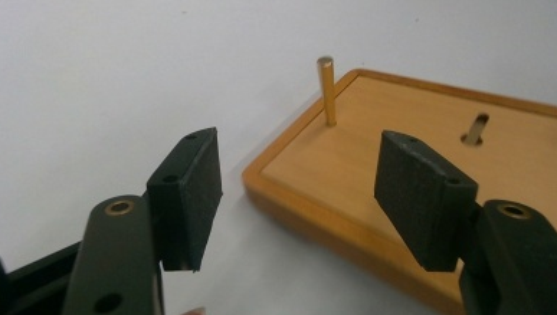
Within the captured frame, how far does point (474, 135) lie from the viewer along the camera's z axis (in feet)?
0.564

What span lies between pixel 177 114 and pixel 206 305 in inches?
4.51

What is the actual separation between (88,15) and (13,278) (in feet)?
0.780

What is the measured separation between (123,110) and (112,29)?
81mm

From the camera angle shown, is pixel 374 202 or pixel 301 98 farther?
pixel 301 98

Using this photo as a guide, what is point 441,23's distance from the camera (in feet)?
0.950

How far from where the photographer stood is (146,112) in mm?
194

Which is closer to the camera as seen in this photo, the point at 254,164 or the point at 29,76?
the point at 254,164

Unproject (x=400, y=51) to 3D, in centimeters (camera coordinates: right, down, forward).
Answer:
(10.2, -8.9, 26.0)

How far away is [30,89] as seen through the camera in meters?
0.192

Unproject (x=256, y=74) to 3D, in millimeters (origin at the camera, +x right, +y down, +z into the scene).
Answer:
(-15, -60, 225)

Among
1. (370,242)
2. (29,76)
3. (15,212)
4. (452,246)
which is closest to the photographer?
(452,246)

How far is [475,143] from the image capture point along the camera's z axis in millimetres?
168

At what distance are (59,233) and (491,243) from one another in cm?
17.3

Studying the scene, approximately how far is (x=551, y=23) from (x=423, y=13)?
14.0cm

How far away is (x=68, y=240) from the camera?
0.147 meters

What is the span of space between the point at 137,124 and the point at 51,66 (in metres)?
0.077

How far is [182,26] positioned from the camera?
24.3 centimetres

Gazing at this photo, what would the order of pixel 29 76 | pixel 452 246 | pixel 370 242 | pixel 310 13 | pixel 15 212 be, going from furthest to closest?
pixel 310 13 > pixel 29 76 > pixel 15 212 > pixel 370 242 > pixel 452 246

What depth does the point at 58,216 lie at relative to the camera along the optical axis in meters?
0.153

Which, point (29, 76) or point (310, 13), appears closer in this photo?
point (29, 76)

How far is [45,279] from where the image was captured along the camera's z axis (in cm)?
6.5

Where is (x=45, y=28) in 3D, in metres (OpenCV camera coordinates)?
(-0.168, -0.093, 0.224)
